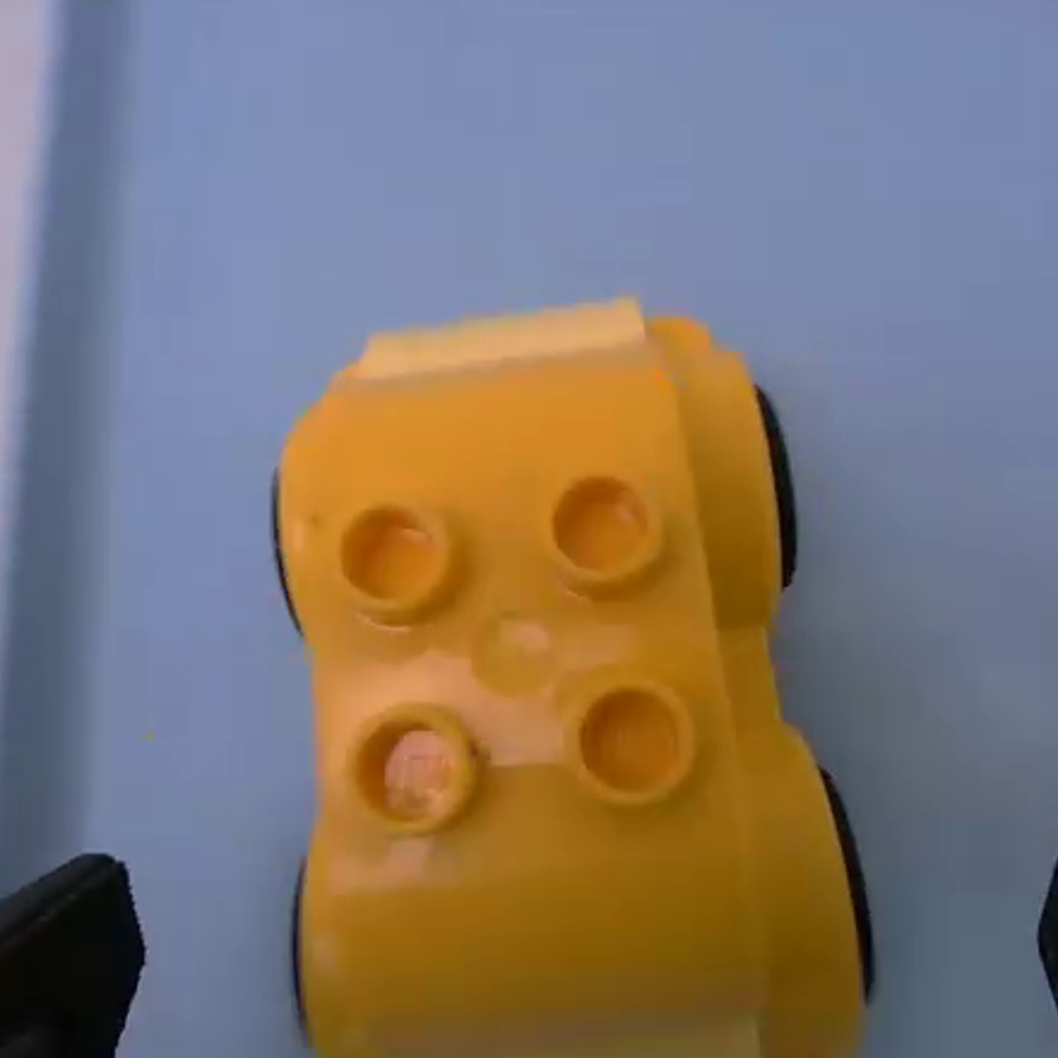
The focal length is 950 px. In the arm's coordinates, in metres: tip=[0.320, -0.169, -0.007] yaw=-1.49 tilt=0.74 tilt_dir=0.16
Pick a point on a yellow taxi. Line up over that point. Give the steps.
Yellow taxi: at (518, 895)
Where the gripper would land: (586, 904)
Error right in the image ≈ -0.004 m
Error up in the image ≈ 0.002 m
Image right, in the arm's axes = (cos(yaw), sin(yaw)) = (cos(-1.49), sin(-1.49)) = (0.081, -0.997)
Image up, in the arm's axes = (-sin(yaw), cos(yaw)) = (0.997, 0.081)
Move = error right * image right + error up * image up = -0.004 * (0.081, -0.997) + 0.002 * (0.997, 0.081) = (0.002, 0.004) m
Target = tip + move = (0.320, -0.169) + (0.002, 0.004) = (0.322, -0.165) m
Distance to move = sqrt(0.002^2 + 0.004^2) = 0.004 m
Lined up before the move (within 0.02 m)? 0.004 < 0.02, so yes
